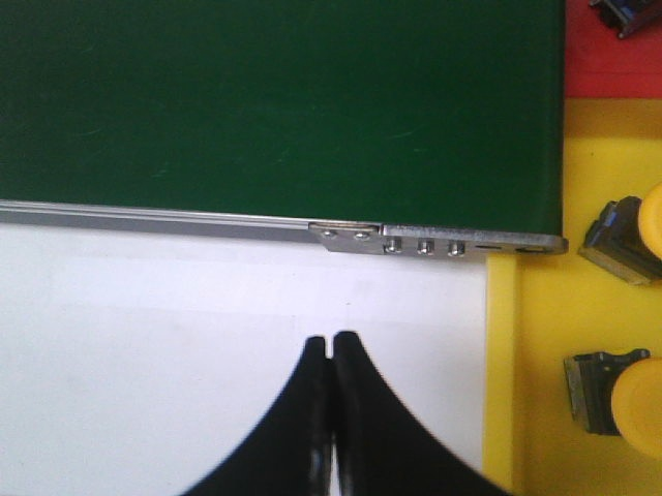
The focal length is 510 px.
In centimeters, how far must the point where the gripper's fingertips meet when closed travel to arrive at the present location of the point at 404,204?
12.6

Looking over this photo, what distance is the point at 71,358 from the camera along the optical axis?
0.309 m

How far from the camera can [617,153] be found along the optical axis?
287mm

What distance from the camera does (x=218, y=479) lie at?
0.210 feet

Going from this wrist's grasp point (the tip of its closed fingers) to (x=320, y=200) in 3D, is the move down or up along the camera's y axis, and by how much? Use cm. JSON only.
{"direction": "up", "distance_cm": 4.8}

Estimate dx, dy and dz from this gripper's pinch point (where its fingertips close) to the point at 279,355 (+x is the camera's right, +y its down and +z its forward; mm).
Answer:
(-30, 37, 177)

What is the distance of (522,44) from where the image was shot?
23.6 centimetres

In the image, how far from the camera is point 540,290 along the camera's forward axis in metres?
0.279

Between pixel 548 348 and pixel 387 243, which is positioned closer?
pixel 387 243

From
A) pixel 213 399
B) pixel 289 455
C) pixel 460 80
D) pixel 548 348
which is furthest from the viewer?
pixel 213 399

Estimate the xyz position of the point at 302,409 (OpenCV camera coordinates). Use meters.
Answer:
(-0.004, 0.028, 0.082)

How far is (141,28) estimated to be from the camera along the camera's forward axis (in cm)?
26.2

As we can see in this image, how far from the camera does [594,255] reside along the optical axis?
266 mm

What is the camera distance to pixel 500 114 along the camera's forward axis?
23.1cm

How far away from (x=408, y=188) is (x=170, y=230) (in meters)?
0.160

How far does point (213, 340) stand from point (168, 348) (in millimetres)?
28

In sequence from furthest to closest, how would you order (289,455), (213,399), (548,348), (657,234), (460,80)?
(213,399), (548,348), (460,80), (657,234), (289,455)

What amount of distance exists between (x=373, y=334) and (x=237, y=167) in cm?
12.1

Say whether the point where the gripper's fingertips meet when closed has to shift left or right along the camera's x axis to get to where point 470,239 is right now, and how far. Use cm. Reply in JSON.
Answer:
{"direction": "right", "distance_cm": 5.9}

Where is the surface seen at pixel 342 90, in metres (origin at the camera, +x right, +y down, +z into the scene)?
(0.007, -0.069, 0.243)

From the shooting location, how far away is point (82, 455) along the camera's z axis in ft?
0.978

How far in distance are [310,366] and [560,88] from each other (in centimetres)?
19.7

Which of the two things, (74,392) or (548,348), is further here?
(74,392)

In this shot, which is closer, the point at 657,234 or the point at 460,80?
the point at 657,234

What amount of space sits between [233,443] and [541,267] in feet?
0.647

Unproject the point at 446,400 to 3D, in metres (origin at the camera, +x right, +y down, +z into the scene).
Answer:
(0.064, 0.089, 0.276)

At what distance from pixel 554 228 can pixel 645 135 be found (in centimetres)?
11.3
